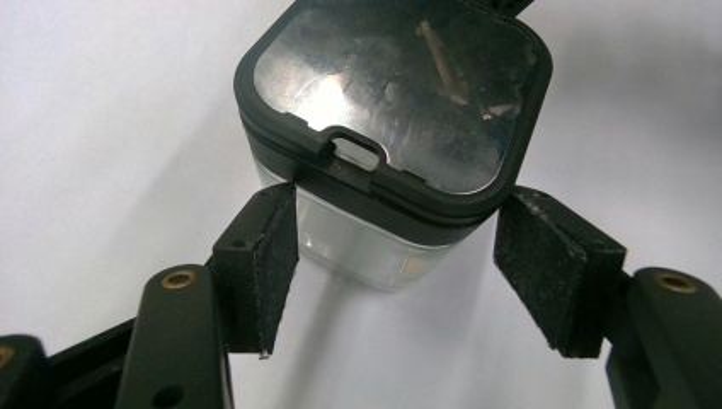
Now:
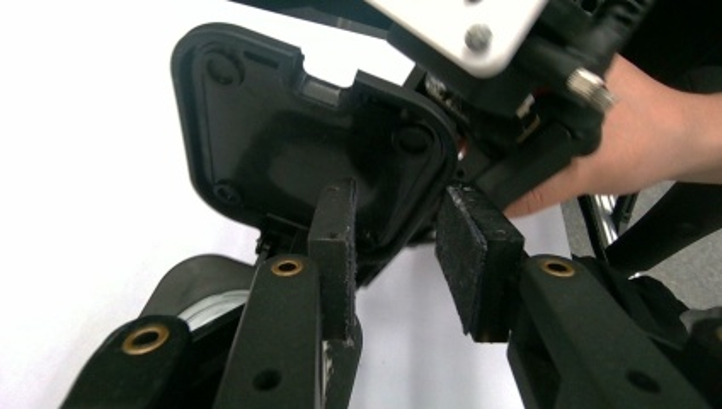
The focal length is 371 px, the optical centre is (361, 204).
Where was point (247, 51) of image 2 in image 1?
moved
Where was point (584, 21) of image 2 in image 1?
moved
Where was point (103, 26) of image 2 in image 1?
out of view
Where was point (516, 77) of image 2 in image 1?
moved
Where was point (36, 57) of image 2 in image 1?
out of view
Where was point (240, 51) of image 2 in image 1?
moved
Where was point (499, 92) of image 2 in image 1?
moved
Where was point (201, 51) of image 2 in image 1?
moved
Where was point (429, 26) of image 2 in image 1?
out of view
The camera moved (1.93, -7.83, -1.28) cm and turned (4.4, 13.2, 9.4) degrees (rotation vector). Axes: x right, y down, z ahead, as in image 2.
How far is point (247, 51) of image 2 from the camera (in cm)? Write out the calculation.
Match in image 1: it moved, so can't triangulate
Depth by eye ≈ 8.3 cm
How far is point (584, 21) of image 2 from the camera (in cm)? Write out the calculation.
Match in image 1: it moved, so can't triangulate
Depth by eye ≈ 9.5 cm
